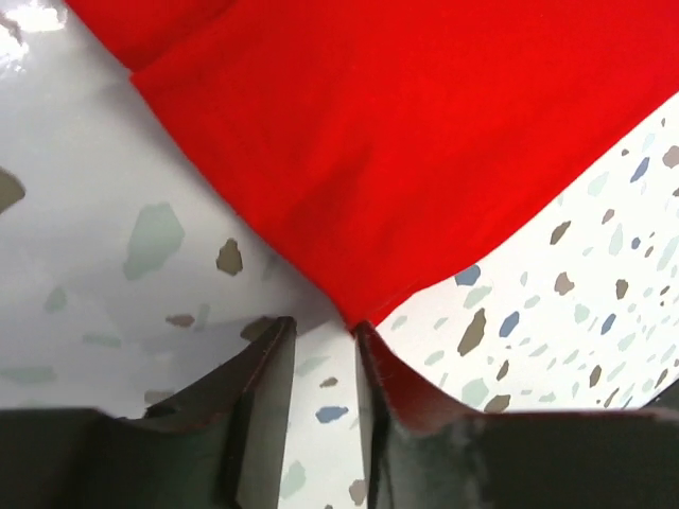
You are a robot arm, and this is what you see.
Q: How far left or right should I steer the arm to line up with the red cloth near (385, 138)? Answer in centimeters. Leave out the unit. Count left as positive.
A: -2.2
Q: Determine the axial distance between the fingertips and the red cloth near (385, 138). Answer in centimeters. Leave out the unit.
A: 4.2
